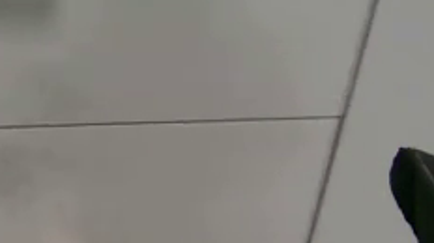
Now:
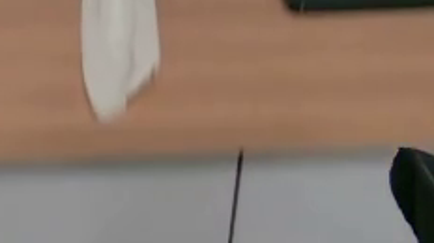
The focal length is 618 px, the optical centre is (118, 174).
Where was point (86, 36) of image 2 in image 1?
out of view
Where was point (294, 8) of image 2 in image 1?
out of view
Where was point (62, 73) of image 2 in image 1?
out of view
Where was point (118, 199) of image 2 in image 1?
out of view
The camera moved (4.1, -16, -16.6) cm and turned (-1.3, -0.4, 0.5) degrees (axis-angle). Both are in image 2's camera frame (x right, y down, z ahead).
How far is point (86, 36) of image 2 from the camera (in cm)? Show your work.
Match in image 1: out of view, so can't triangulate
Depth by eye ~ 28.9 cm
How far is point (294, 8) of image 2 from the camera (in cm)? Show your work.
Match in image 1: out of view, so can't triangulate
Depth by eye ~ 33.9 cm
